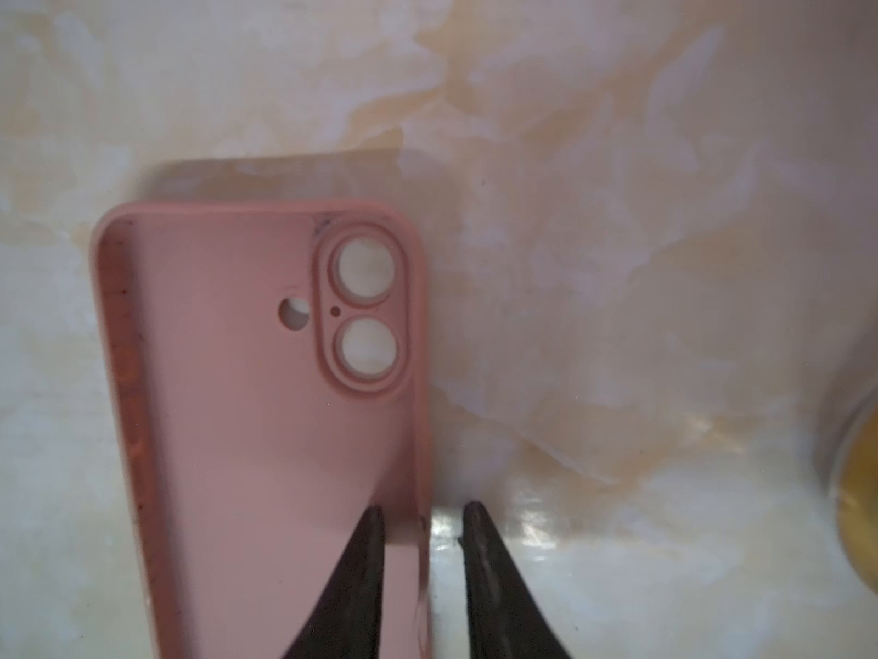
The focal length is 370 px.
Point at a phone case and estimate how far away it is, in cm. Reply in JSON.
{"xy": [267, 440], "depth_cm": 9.5}
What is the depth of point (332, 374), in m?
0.090
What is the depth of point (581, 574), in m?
0.098
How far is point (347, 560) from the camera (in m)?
0.075
